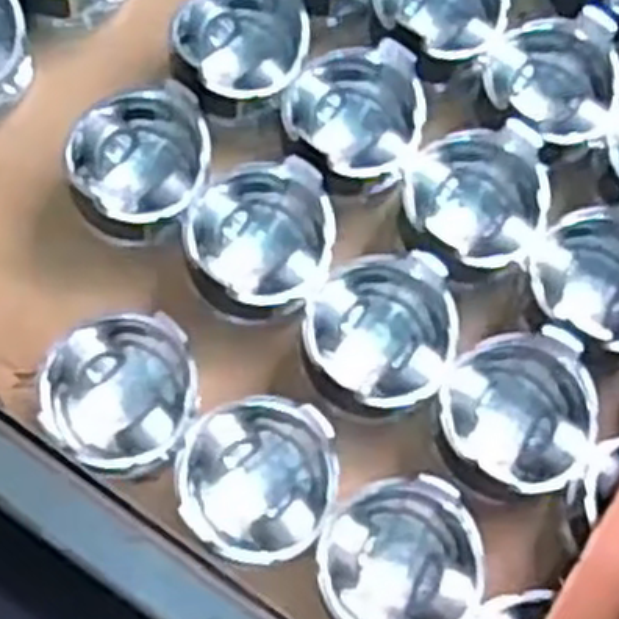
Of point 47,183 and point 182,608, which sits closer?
point 182,608

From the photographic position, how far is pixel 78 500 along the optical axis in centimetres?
34.1

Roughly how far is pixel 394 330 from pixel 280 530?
0.463 ft

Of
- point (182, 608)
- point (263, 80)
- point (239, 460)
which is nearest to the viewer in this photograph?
point (182, 608)

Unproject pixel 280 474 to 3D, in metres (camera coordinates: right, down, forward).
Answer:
(-0.017, 0.093, 0.630)

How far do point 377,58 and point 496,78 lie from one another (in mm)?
80

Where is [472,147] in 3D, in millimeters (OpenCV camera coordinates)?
(101, -100, 676)

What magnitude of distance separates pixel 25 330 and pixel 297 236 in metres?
0.176

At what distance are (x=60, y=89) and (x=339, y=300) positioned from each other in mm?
239

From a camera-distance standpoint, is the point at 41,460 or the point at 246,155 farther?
the point at 246,155

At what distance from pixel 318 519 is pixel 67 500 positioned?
0.272m

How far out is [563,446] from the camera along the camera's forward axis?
2.047ft

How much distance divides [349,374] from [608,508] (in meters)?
0.160

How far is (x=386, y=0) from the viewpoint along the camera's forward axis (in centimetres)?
69.6

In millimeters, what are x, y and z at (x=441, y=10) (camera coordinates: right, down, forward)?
(89, -202, 728)

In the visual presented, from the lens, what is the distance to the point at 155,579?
334mm

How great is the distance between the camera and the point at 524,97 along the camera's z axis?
0.720 m

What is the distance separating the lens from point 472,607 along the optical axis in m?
0.587

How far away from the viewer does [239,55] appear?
2.319 feet

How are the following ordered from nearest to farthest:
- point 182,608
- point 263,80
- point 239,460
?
point 182,608 < point 239,460 < point 263,80

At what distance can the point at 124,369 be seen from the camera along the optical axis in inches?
24.95

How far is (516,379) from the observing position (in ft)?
2.152
